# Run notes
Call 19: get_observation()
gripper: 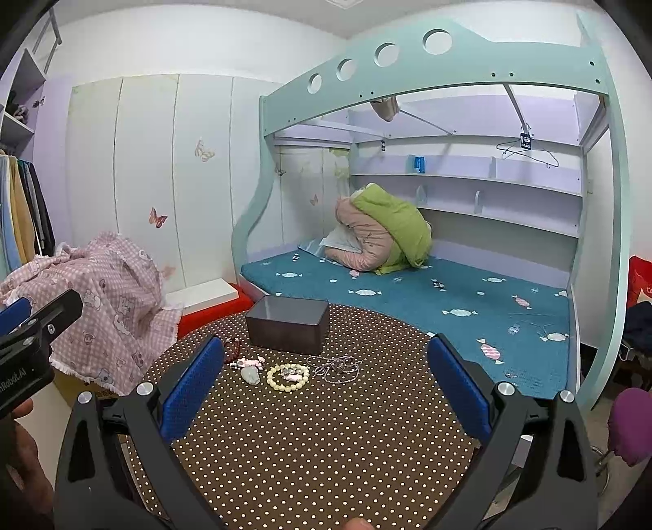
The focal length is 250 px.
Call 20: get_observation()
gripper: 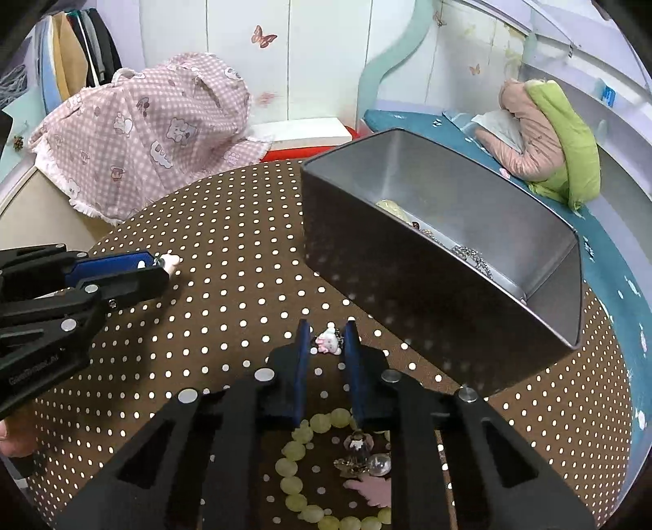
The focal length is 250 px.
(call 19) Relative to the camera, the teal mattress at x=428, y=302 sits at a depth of 1.17 meters.
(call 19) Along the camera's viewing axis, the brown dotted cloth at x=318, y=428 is 0.28 meters out.
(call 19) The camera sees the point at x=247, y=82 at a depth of 1.39 meters.
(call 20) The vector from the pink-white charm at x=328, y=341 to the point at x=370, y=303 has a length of 0.03 meters.
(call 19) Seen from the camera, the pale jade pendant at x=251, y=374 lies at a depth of 0.38 meters.
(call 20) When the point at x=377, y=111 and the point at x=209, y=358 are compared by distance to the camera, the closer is the point at x=209, y=358.
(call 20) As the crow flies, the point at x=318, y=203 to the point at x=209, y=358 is 0.10 meters.
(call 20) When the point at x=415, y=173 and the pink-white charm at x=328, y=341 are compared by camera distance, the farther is the point at x=415, y=173.
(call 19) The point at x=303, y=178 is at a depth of 1.92 meters.
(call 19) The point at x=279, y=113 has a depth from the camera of 1.37 meters.
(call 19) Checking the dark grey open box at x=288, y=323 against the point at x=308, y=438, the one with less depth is the point at x=308, y=438.
